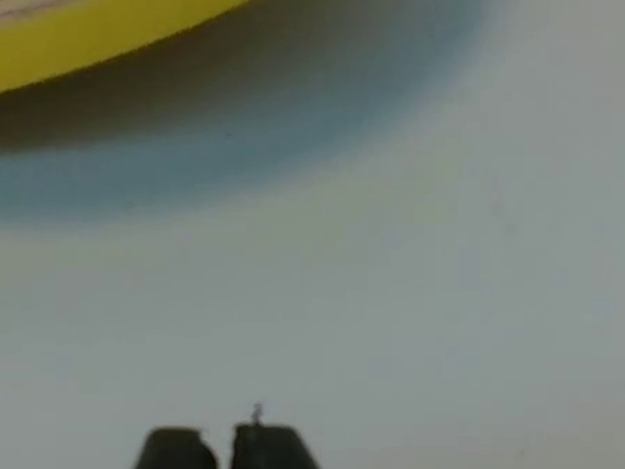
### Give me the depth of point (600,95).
416 millimeters.

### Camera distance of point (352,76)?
429 millimeters.

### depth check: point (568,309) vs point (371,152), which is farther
Point (371,152).

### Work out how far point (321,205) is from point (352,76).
68 millimeters.

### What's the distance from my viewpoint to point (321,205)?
378 millimeters.

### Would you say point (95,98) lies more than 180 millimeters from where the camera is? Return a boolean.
True

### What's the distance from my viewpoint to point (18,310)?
346 millimeters.

